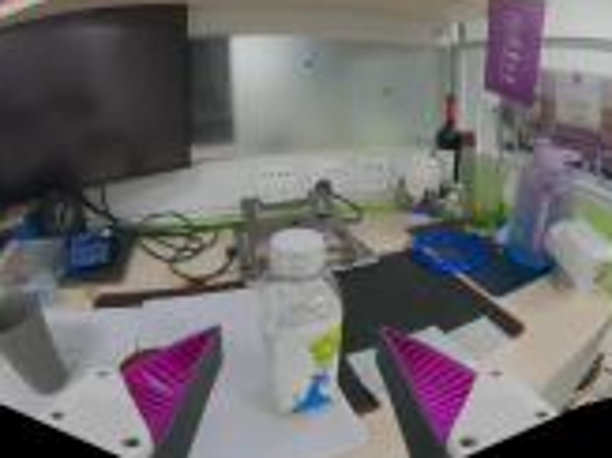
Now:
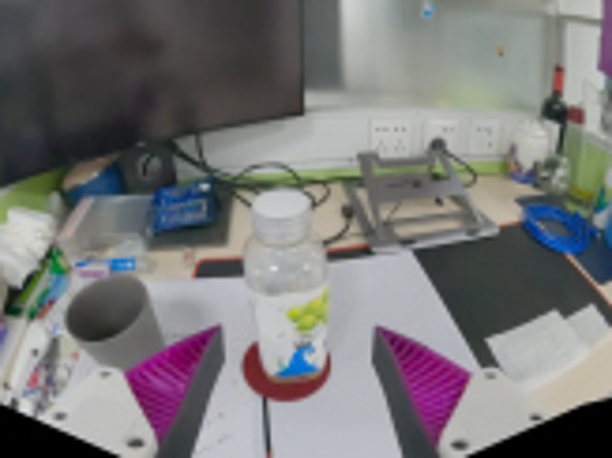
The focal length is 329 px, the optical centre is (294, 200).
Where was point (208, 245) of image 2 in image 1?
[107, 283]
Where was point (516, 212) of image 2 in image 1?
[404, 240]
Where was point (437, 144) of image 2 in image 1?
[321, 185]
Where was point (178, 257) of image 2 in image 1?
[82, 292]
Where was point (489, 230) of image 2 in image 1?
[366, 260]
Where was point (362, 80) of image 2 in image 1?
[249, 131]
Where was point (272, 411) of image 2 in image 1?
hidden
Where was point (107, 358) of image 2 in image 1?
[9, 349]
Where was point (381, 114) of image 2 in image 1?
[265, 162]
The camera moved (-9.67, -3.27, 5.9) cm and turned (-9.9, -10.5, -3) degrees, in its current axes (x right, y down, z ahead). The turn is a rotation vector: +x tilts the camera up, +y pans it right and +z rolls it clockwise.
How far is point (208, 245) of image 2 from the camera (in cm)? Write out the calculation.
Same point in image 1: (107, 283)
Lens distortion: too large to triangulate
Estimated depth: about 48.9 cm
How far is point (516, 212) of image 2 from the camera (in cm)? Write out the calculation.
Same point in image 1: (404, 240)
Lens distortion: too large to triangulate
Estimated depth: about 52.4 cm
